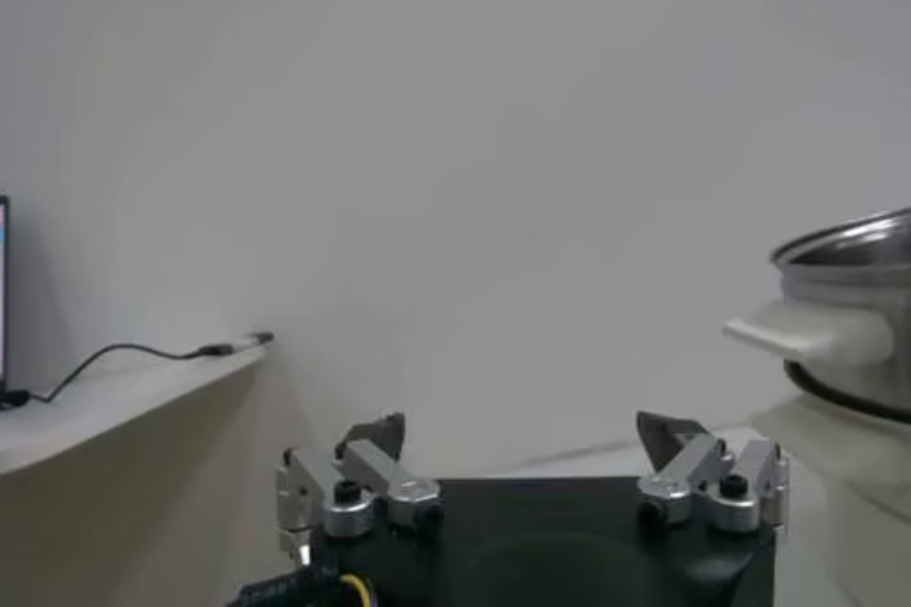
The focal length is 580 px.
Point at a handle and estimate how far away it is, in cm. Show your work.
Location: (807, 331)
Edge pixels: (730, 322), (893, 344)
Size in pixels = √((893 - 730)² + (344 - 322)²) = 164 px
Real size ≈ 8.5 cm
Distance = focal length · real size / size in pixels = 580 · 8.5 / 164 = 30.1 cm
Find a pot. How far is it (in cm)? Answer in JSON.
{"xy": [908, 322], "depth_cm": 25.8}
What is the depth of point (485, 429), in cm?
69.8
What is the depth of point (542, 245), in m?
0.663
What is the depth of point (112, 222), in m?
0.734
